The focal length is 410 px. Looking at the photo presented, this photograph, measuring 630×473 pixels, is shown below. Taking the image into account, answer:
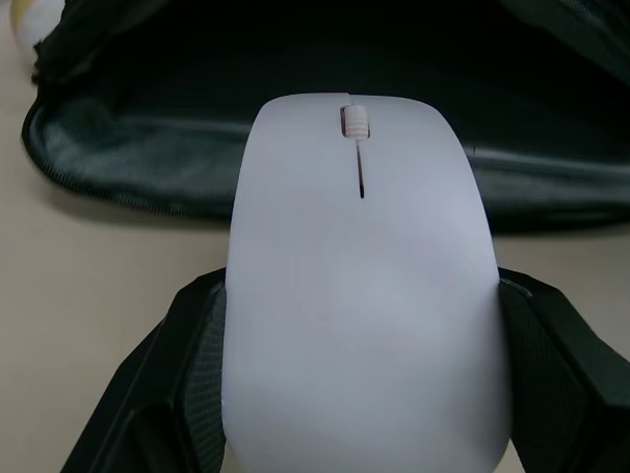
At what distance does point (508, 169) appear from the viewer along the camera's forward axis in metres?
0.21

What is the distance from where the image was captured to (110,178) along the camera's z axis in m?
0.20

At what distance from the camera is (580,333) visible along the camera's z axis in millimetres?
64

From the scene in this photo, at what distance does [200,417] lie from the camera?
0.06 m

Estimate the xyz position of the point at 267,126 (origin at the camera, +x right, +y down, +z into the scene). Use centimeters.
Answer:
(-1.2, -2.8, 10.5)

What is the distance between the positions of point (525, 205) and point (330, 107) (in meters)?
0.14

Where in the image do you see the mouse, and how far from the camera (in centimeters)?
(360, 290), 7.6 centimeters

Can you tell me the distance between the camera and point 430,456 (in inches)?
2.77

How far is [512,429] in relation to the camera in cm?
7.4

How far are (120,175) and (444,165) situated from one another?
168 mm

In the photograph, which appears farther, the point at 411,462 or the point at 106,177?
the point at 106,177

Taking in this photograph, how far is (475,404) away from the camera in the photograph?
7.2 centimetres

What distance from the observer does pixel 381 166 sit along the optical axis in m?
0.09

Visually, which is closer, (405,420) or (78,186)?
(405,420)

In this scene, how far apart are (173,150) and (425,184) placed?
0.528 feet

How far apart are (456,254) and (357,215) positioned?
0.069 feet

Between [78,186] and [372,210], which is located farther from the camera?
[78,186]

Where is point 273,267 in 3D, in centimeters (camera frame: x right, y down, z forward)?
(-0.8, 0.6, 7.9)
